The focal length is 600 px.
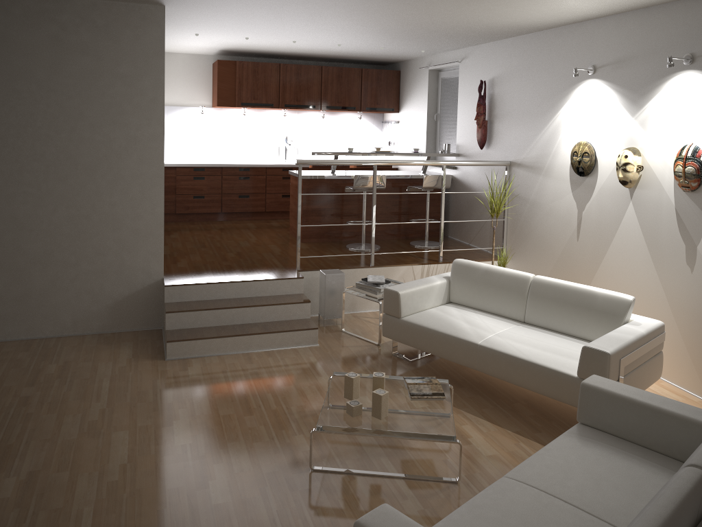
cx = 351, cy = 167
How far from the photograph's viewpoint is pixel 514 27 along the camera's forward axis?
5.69 meters

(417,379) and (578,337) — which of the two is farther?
(578,337)

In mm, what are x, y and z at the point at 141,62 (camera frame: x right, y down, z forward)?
(-1772, -890, 5080)

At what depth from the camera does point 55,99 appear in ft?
16.0

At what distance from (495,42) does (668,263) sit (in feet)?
10.2

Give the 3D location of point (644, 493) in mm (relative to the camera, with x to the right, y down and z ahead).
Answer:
(1170, 1298, 2390)

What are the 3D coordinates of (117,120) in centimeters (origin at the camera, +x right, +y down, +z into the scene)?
(-196, -39, 505)

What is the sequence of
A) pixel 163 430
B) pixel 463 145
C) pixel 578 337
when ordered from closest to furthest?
1. pixel 163 430
2. pixel 578 337
3. pixel 463 145

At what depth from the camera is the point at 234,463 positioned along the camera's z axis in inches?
127

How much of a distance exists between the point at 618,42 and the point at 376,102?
4440 mm

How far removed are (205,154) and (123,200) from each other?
3.75 metres

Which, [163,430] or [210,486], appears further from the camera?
[163,430]

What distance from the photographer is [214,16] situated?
5538 mm

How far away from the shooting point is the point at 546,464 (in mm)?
2595

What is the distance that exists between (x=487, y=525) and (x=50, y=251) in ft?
13.5

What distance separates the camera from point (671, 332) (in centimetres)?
441

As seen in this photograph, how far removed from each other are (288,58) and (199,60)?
129 centimetres

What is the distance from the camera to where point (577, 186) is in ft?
17.6

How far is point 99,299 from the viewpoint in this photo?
16.8 feet

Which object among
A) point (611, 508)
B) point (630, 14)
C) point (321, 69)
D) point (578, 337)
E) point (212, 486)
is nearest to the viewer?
point (611, 508)

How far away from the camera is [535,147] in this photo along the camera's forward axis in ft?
19.5

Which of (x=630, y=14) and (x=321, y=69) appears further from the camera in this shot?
(x=321, y=69)

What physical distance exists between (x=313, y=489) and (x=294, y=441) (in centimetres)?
47
